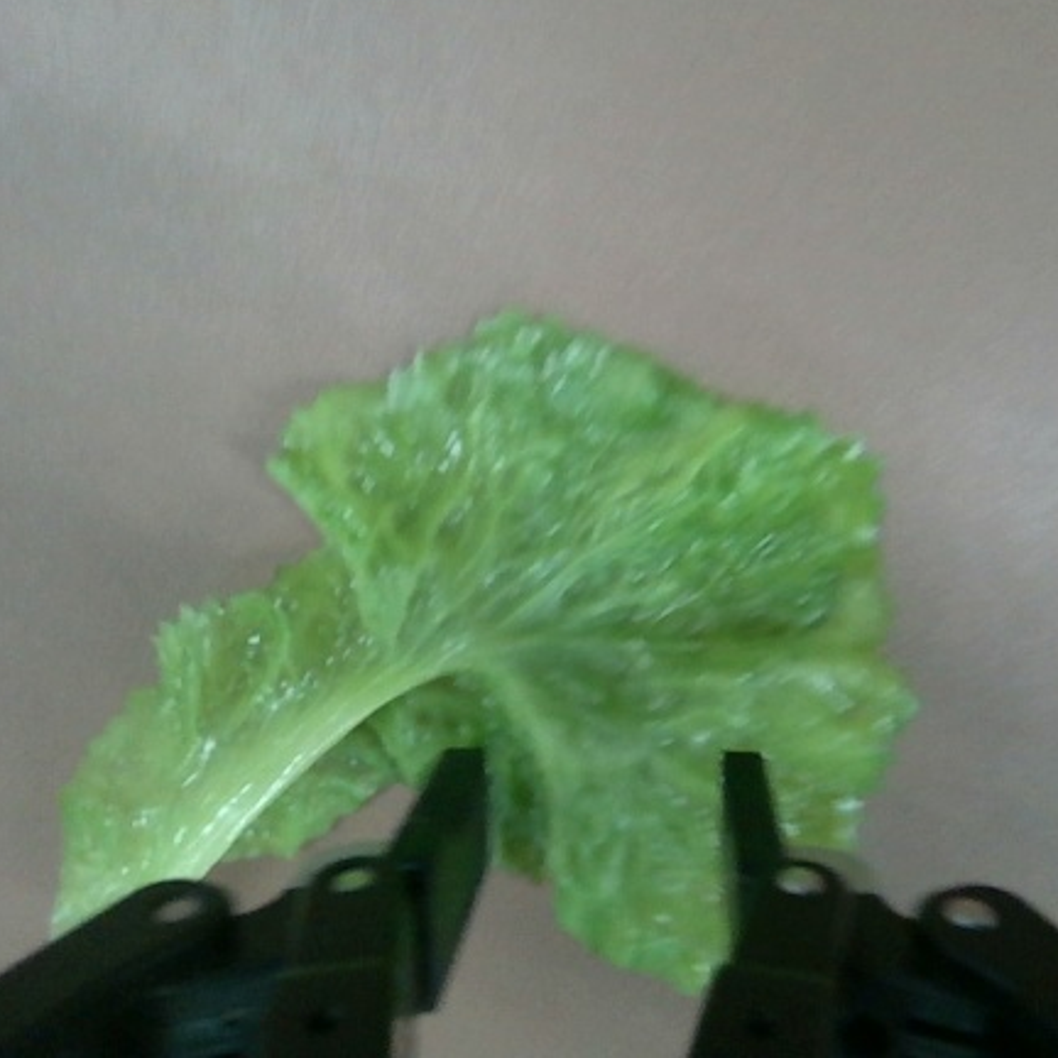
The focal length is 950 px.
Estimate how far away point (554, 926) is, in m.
0.202
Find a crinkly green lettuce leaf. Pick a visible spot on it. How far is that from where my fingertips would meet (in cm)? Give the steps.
Where the fingertips would meet: at (599, 839), depth: about 16.4 cm
Crinkly green lettuce leaf: at (569, 618), depth: about 17.5 cm
Ahead = object depth - fingertip depth = 17.5 - 16.4 = 1.1 cm
Right of the fingertips: about -0.6 cm
Down from the fingertips: about -3.7 cm
Distance = sqrt(ahead^2 + right^2 + down^2) = sqrt(1.1^2 + (-0.6)^2 + (-3.7)^2) = 3.9 cm
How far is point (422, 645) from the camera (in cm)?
17.1
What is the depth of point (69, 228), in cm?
17.8
